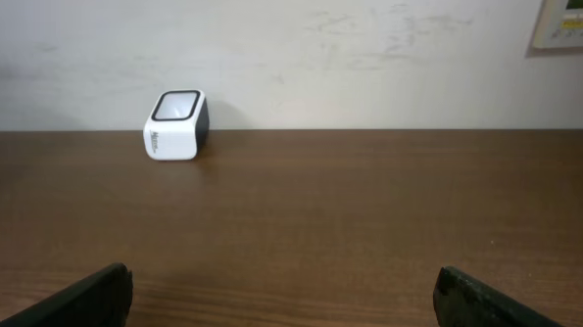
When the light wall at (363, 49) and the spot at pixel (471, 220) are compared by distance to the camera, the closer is the spot at pixel (471, 220).
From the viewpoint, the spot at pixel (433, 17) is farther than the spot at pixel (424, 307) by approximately 24.2 cm.
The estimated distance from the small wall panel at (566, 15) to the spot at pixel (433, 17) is 19.3 cm.
